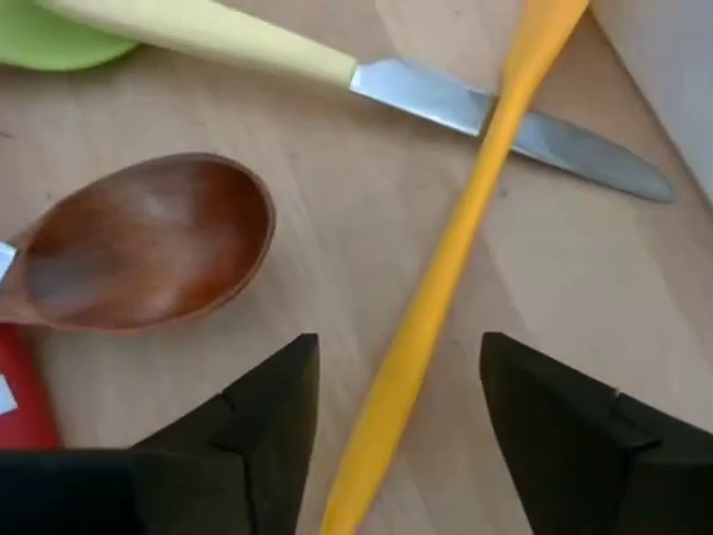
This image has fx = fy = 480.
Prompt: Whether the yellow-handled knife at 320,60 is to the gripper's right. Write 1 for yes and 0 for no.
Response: 0

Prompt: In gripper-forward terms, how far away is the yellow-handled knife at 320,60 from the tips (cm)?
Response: 6.0

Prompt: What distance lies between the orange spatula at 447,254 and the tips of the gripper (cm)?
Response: 3.7

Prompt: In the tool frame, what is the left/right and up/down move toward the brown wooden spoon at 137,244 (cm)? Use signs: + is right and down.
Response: -6.3, -2.1

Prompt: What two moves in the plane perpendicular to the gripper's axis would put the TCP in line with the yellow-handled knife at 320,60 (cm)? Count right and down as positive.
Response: -2.0, -6.5

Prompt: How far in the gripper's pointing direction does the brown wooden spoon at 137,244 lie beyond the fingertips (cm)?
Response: 1.7

